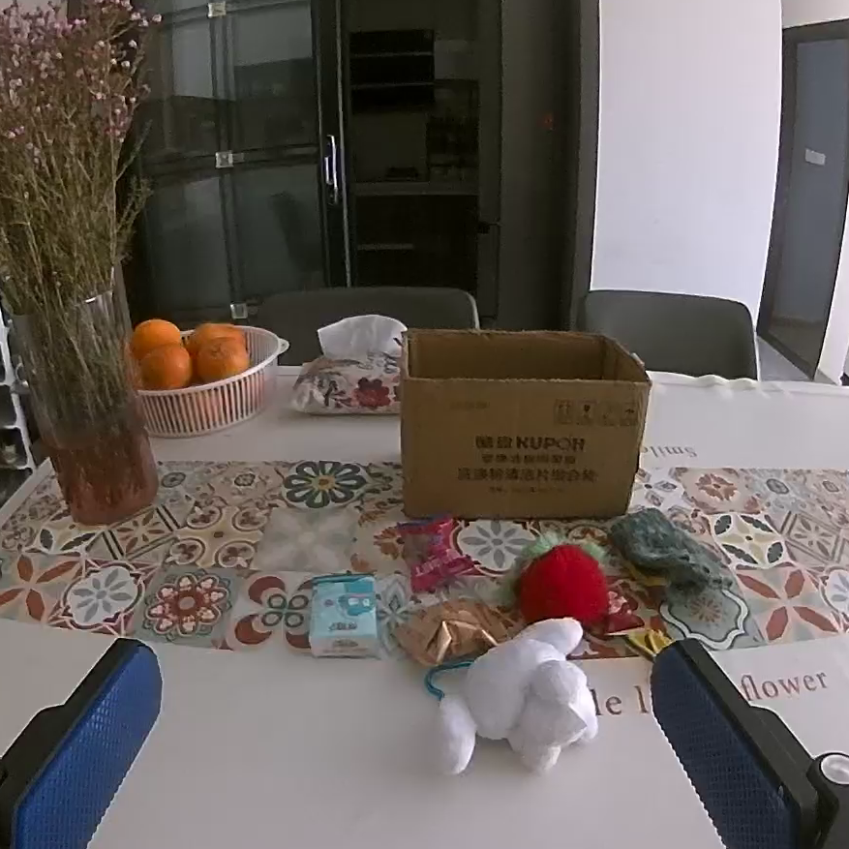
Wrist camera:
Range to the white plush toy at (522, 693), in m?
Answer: Depth: 0.365 metres.
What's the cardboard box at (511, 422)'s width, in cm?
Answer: About 23.1 centimetres.
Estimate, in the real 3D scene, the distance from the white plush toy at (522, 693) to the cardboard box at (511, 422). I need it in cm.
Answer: Roughly 25.8 centimetres.
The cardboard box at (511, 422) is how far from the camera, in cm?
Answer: Roughly 53.8 centimetres.
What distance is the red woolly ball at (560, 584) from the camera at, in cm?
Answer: Around 44.7 centimetres.
